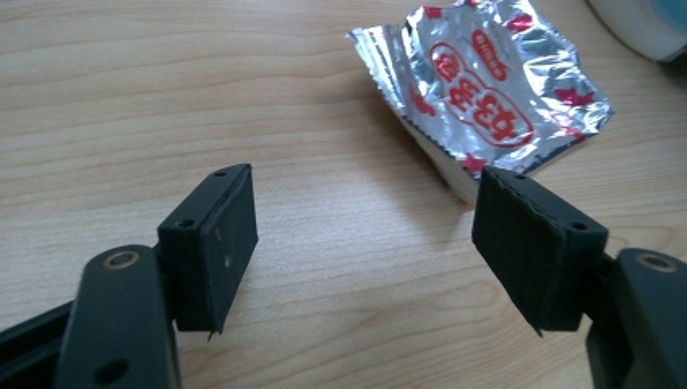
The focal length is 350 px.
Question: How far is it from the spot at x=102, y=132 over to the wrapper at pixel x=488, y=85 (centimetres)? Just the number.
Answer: 17.9

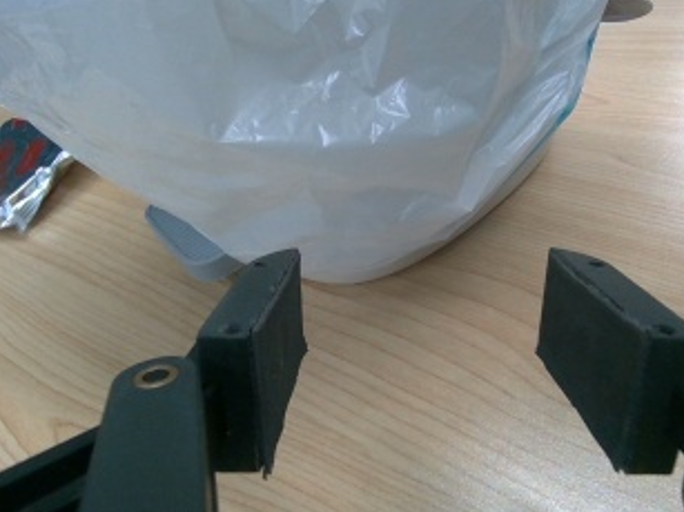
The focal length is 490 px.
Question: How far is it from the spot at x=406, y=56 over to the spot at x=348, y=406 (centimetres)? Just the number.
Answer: 11.9

